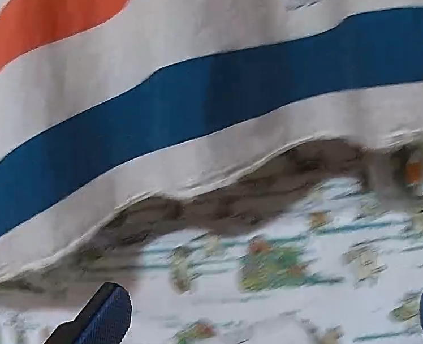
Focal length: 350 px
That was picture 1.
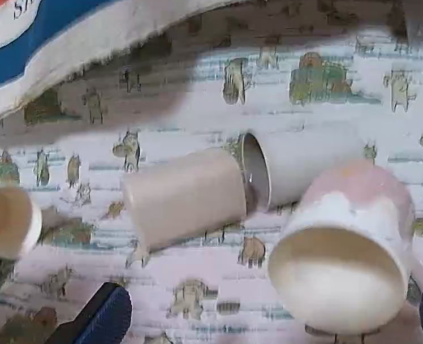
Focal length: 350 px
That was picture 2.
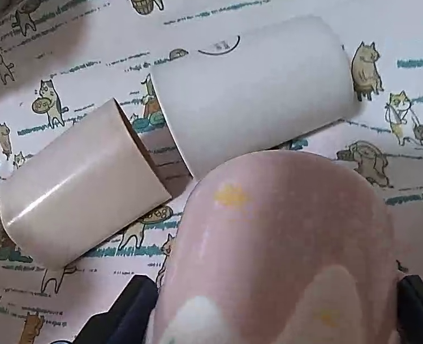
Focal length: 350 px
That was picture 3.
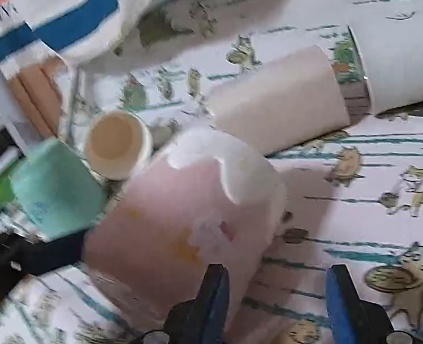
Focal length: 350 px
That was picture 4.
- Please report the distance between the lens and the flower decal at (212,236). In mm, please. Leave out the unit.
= 154
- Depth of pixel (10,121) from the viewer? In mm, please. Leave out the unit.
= 1348
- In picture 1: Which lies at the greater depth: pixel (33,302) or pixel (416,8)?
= pixel (33,302)
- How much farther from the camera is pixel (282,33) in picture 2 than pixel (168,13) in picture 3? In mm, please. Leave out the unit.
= 233
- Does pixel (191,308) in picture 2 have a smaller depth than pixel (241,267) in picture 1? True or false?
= true
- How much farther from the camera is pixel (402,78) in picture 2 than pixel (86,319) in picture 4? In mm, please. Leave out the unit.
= 121
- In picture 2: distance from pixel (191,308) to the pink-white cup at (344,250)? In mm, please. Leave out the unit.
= 119
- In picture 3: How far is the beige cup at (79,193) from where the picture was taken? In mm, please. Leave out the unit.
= 195
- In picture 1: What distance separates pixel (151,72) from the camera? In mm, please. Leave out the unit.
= 288
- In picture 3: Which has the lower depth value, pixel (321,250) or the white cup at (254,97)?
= pixel (321,250)
